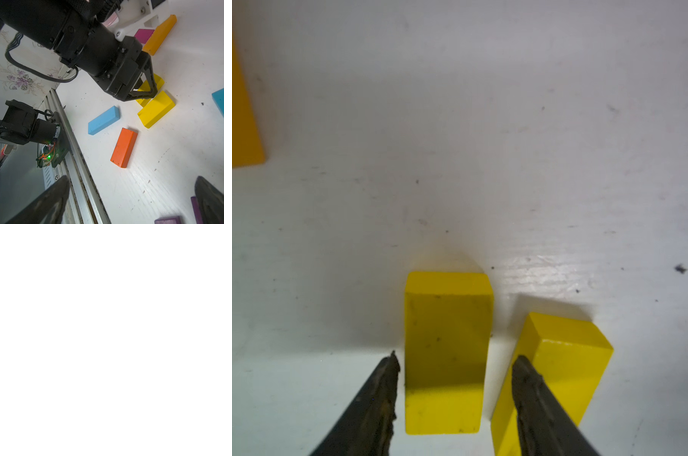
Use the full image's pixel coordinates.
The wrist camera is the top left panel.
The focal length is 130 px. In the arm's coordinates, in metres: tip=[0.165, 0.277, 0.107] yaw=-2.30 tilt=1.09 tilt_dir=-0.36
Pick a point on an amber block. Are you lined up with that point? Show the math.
Amber block: at (160, 34)
Where the gripper would land, going straight down: (172, 184)
Gap right in the picture ≈ 0.024 m, after correcting for the viewing angle (in raw pixels, the point is left of the landing spot)
Gap up in the picture ≈ 0.268 m
Picture right, in the arm's axes = (cos(yaw), sin(yaw)) = (cos(-2.30), sin(-2.30)) = (-0.666, -0.746)
Picture up, in the arm's axes = (-sin(yaw), cos(yaw)) = (0.746, -0.666)
Move = gap right × picture right + gap up × picture up = 0.024 × (-0.666, -0.746) + 0.268 × (0.746, -0.666) = (0.184, -0.196) m
New position = tip + move = (0.165, 0.277) + (0.184, -0.196) = (0.349, 0.081) m
Distance to move = √(0.184² + (-0.196)²) = 0.269 m
Lined up (within 0.02 m)? 0.269 ≥ 0.02, so no
